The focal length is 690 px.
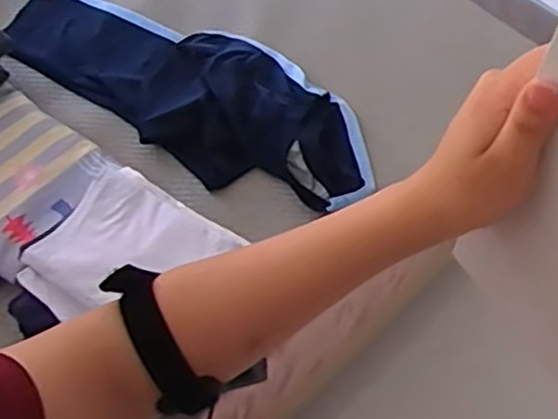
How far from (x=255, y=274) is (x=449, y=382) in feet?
6.772

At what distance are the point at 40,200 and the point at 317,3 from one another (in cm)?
78.3

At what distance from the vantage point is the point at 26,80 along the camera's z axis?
1.294m

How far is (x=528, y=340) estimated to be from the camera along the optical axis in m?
2.182

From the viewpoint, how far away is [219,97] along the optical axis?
3.982ft

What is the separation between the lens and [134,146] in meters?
1.232

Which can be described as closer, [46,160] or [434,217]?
[434,217]

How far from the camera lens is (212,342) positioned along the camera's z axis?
1.289 feet

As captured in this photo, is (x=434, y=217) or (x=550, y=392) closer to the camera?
(x=434, y=217)

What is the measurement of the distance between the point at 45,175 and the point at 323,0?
75.3 cm

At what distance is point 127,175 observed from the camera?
3.518ft

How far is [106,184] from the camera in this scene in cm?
106.0

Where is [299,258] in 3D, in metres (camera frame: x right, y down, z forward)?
(0.012, 0.027, 0.391)

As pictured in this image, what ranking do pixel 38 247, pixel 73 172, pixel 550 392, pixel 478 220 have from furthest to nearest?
pixel 550 392 > pixel 73 172 > pixel 38 247 > pixel 478 220

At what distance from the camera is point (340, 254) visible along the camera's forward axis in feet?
1.253

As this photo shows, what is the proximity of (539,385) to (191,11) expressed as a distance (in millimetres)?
1553

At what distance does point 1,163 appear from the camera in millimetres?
1150

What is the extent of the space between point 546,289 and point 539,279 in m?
0.040

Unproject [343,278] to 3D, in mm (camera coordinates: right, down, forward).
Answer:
(36, 38, 386)

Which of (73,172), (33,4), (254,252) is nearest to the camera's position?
(254,252)

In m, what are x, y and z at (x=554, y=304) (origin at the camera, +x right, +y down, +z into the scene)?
(0.859, 0.296, 2.147)

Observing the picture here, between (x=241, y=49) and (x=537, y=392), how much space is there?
150.7 cm

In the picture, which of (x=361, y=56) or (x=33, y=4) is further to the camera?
(x=361, y=56)
